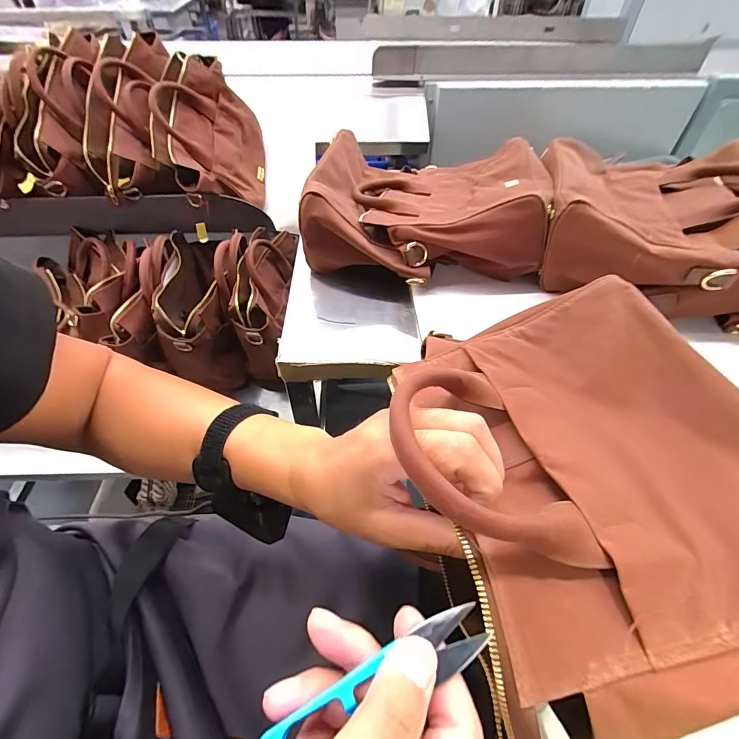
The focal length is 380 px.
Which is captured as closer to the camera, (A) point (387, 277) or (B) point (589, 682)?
(B) point (589, 682)

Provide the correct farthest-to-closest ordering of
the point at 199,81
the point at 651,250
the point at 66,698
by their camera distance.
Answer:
the point at 199,81, the point at 651,250, the point at 66,698

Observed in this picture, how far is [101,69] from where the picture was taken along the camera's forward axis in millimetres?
630

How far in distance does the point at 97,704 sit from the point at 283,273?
0.655m

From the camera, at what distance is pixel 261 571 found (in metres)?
0.370

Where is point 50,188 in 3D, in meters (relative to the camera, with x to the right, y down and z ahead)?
(-0.519, -0.294, 0.613)

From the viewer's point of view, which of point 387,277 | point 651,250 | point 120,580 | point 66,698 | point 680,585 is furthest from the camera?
point 387,277

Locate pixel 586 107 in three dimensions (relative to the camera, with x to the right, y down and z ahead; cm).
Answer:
(54.0, -65.1, 93.8)

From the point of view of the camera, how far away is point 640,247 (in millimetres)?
391

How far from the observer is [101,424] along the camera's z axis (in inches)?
11.45

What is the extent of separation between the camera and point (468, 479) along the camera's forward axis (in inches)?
7.35

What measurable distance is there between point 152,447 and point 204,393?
59mm

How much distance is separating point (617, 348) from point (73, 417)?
41.5cm

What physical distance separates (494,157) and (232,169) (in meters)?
0.484

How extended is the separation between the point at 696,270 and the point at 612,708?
1.304 ft

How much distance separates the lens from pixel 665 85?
0.907 meters

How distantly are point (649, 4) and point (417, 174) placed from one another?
129.1 cm

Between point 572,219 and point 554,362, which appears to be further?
point 572,219

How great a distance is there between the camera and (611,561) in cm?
19.4

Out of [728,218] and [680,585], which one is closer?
[680,585]

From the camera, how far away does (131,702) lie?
271 mm

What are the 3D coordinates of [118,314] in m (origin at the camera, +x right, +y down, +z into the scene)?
(-0.389, -0.085, 0.585)

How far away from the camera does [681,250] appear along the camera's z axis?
393 mm
